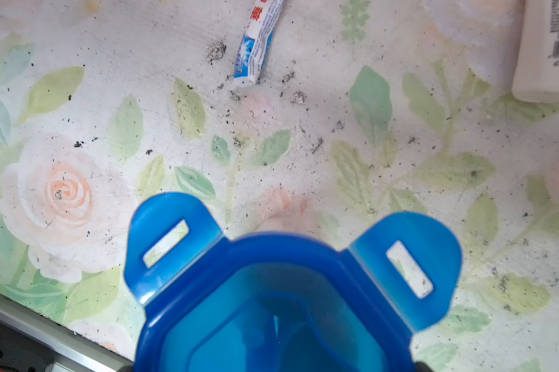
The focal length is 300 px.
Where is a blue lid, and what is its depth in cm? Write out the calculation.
Pixel: (274, 369)
Edge pixels: (144, 326), (427, 326)
Apparent span = 427 - 144 = 283 px
Physical span ≈ 8.7 cm
Depth = focal length · physical span / apparent span = 300 · 8.7 / 283 = 9.2 cm
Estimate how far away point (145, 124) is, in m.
0.230
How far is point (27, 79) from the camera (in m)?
0.230
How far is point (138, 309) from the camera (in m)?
0.244
